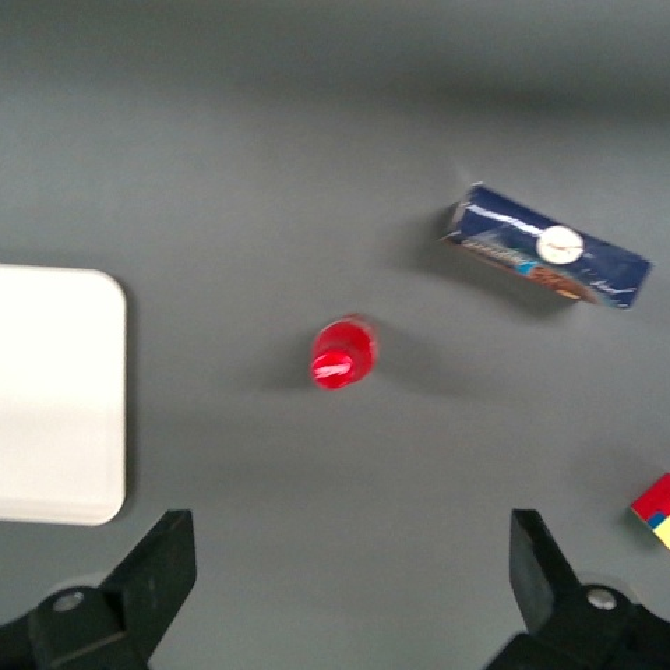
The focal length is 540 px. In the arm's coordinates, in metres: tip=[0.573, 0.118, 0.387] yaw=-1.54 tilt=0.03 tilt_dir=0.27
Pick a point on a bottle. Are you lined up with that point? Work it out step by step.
Bottle: at (344, 348)
Going straight down, the gripper lands at: (373, 364)
Error right in the image ≈ -0.019 m
Error up in the image ≈ 0.021 m
Image right, in the arm's axes = (cos(yaw), sin(yaw)) = (cos(-1.54), sin(-1.54)) = (0.031, -1.000)
Image up, in the arm's axes = (-sin(yaw), cos(yaw)) = (1.000, 0.031)
Move = error right · image right + error up · image up = -0.019 · (0.031, -1.000) + 0.021 · (1.000, 0.031) = (0.020, 0.020) m
New position = tip + move = (0.573, 0.118) + (0.020, 0.020) = (0.593, 0.138) m
Distance to move = √(0.020² + 0.020²) = 0.028 m
Lined up (within 0.02 m)? 0.028 ≥ 0.02, so no
